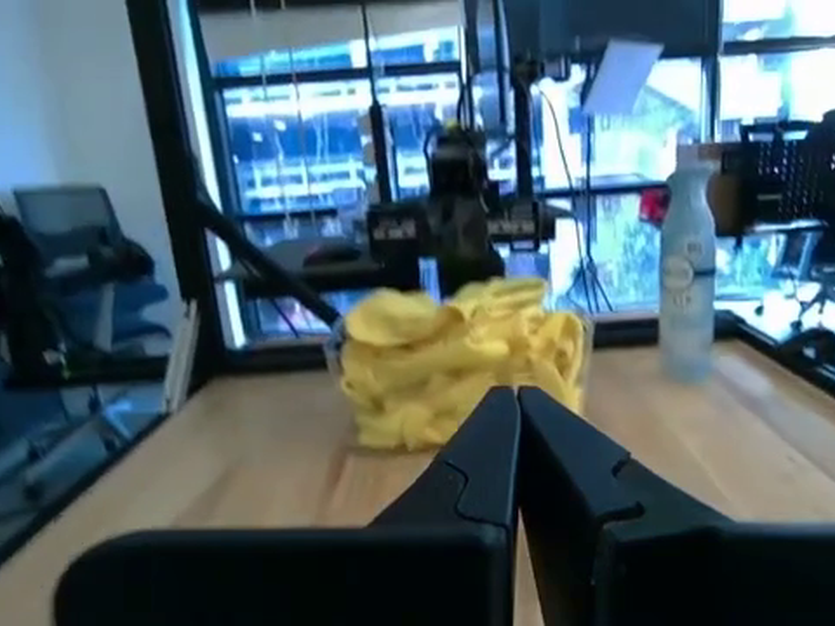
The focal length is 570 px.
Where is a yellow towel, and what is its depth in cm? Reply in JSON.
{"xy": [428, 350], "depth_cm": 52.0}
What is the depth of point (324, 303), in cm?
75.9
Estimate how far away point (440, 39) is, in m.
3.848
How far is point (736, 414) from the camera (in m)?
0.563
